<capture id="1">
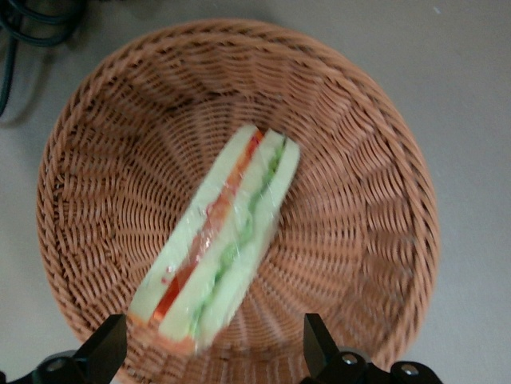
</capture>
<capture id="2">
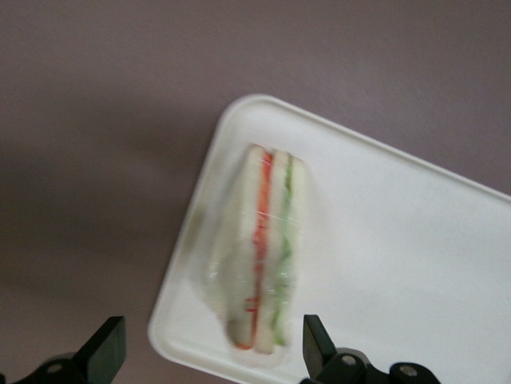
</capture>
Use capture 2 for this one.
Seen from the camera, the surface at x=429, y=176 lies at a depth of 10.4 inches.
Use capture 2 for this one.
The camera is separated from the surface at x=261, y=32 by 9.5 inches.
